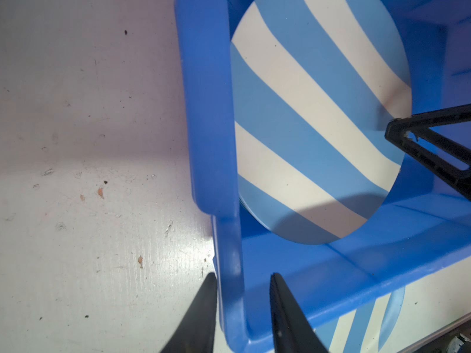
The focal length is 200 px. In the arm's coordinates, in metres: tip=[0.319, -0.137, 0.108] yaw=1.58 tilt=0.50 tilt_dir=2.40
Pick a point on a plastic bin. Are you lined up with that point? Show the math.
Plastic bin: at (463, 38)
Where the gripper would land: (239, 283)
Error right in the image: about 0.328 m
Error up in the image: about 0.194 m
Image right, in the arm's axes = (cos(yaw), sin(yaw)) = (cos(1.58), sin(1.58)) = (-0.009, 1.000)
Image up, in the arm's axes = (-sin(yaw), cos(yaw)) = (-1.000, -0.009)
Move = error right * image right + error up * image up = 0.328 * (-0.009, 1.000) + 0.194 * (-1.000, -0.009) = (-0.197, 0.326) m
New position = tip + move = (0.319, -0.137) + (-0.197, 0.326) = (0.122, 0.189) m
Length of the move = sqrt((-0.197)^2 + 0.326^2) = 0.381 m
Lined up (within 0.02 m)? 0.381 >= 0.02, so no
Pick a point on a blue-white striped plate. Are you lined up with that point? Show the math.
Blue-white striped plate: at (321, 88)
Where the gripper would land: (239, 283)
Error right in the image: about 0.088 m
Error up in the image: about 0.107 m
Image right, in the arm's axes = (cos(yaw), sin(yaw)) = (cos(1.58), sin(1.58)) = (-0.009, 1.000)
Image up, in the arm's axes = (-sin(yaw), cos(yaw)) = (-1.000, -0.009)
Move = error right * image right + error up * image up = 0.088 * (-0.009, 1.000) + 0.107 * (-1.000, -0.009) = (-0.108, 0.087) m
New position = tip + move = (0.319, -0.137) + (-0.108, 0.087) = (0.211, -0.050) m
Length of the move = sqrt((-0.108)^2 + 0.087^2) = 0.139 m
Lined up (within 0.02 m)? 0.139 >= 0.02, so no
